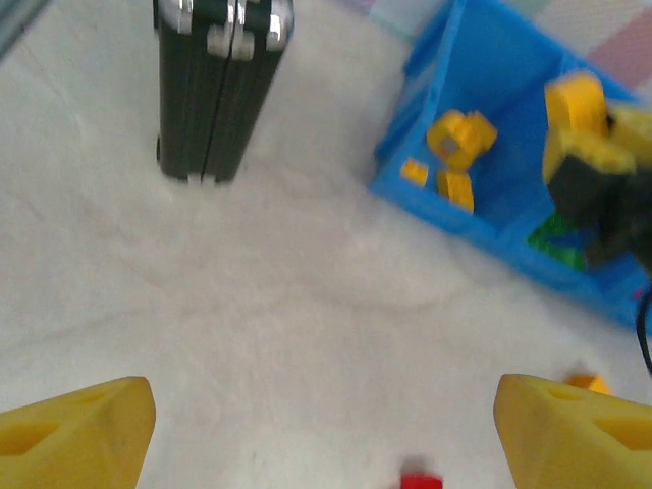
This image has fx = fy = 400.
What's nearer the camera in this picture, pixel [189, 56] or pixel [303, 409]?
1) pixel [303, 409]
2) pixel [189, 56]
2
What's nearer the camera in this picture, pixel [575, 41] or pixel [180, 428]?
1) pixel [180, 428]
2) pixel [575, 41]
1
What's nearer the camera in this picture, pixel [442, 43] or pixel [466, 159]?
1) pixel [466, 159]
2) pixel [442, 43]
2
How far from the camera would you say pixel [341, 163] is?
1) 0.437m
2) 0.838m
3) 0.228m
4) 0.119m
1
